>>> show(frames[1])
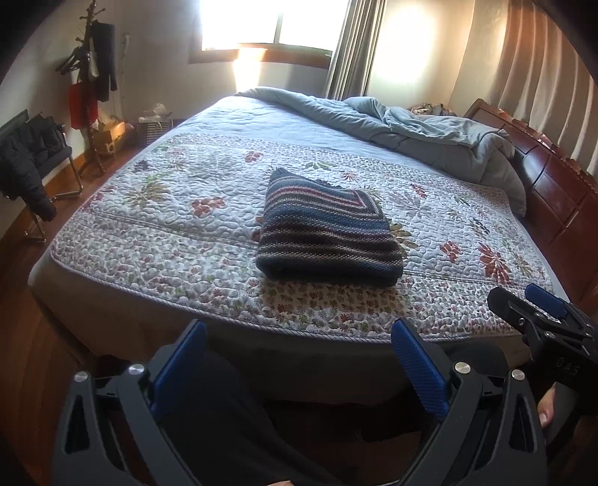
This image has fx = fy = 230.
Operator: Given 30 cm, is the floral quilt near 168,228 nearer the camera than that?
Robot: no
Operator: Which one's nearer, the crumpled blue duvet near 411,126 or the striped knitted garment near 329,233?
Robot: the striped knitted garment
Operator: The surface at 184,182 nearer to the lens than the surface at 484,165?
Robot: yes
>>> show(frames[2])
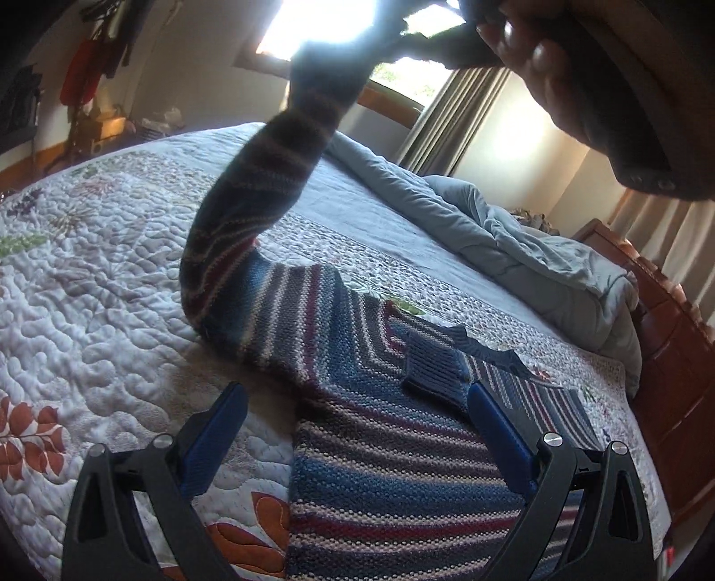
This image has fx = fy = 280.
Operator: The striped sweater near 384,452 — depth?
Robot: 19.3 cm
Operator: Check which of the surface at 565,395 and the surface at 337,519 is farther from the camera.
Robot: the surface at 565,395
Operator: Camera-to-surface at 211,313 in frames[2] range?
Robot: 20.4 cm
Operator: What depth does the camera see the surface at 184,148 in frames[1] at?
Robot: 69.5 cm
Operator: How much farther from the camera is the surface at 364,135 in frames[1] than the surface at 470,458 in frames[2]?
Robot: 87.4 cm
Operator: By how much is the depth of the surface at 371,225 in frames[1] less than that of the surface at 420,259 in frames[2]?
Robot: 24.2 cm
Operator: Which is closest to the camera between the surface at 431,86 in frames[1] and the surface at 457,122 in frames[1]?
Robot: the surface at 457,122 in frames[1]
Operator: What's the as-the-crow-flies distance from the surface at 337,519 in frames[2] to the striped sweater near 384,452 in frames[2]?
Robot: 7.1 cm
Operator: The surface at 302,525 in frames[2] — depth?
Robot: 12.2 cm
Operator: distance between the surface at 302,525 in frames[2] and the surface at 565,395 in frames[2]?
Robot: 51.5 cm
